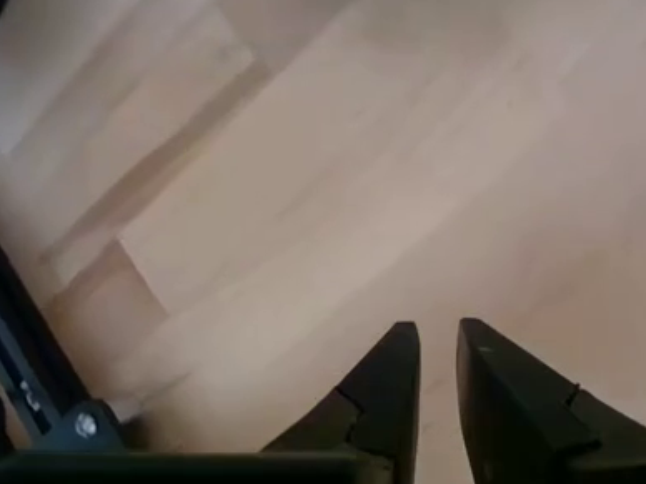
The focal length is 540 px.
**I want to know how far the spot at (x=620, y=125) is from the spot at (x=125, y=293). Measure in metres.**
0.222 m

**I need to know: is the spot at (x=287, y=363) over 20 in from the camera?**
no

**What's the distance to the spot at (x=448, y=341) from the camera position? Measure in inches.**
8.0 in

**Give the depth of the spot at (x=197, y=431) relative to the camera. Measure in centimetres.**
24.3 cm

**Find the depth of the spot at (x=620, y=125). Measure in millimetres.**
183 mm

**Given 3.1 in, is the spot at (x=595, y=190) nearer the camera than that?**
no

